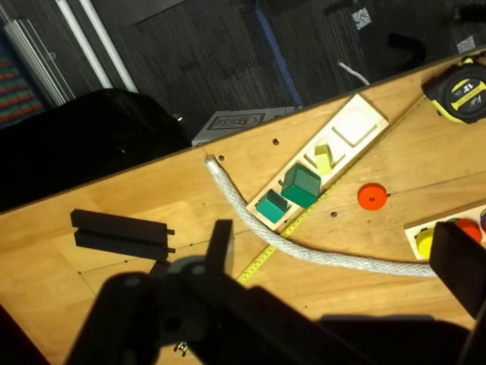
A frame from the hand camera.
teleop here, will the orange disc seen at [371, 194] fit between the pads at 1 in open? no
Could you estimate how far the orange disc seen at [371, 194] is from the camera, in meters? 0.484 m
